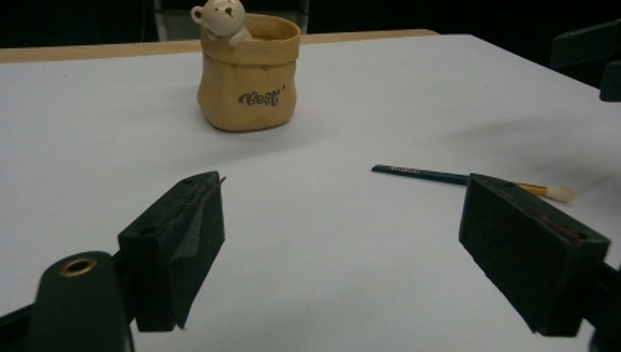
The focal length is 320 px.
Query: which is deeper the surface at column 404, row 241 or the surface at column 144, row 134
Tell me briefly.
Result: It would be the surface at column 144, row 134.
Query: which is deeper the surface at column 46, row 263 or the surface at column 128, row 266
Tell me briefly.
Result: It would be the surface at column 46, row 263.
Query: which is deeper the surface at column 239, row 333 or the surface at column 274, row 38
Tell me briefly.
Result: It would be the surface at column 274, row 38.
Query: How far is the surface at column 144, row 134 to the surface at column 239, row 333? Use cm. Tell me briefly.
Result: Straight line: 18.0 cm.
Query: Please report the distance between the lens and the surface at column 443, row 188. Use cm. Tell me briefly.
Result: Close to 24.9 cm.
